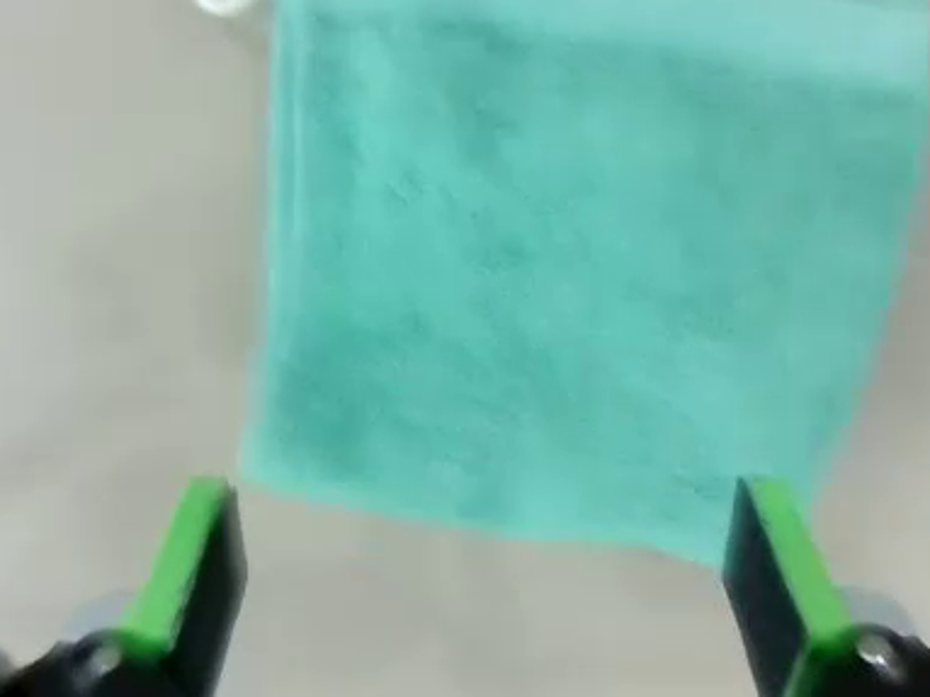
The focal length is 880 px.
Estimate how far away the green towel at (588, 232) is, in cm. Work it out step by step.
True size ≈ 18.7 cm
Edges: (267, 186), (897, 278)
Apparent size = √((897 − 267)² + (278 − 186)²) = 637 px
Distance from the camera = focal length × true size / apparent size = 880 × 18.7 / 637 = 25.8 cm
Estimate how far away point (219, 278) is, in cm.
28.4
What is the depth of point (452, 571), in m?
0.304
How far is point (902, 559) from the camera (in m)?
0.265
